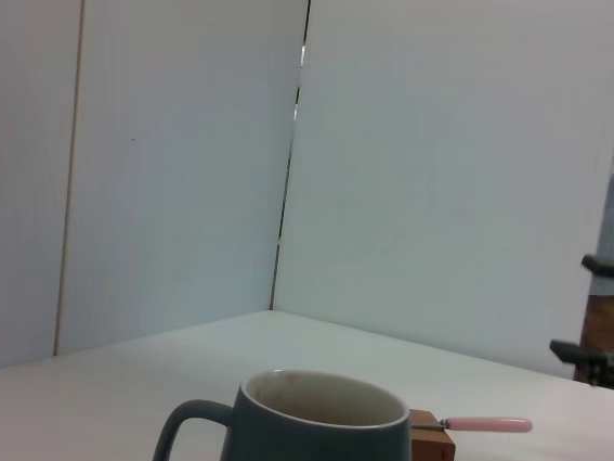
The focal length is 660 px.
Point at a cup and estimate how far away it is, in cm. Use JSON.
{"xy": [316, 442], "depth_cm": 26.9}
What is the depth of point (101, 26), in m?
0.606
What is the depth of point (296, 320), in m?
0.940
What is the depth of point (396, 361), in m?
0.777
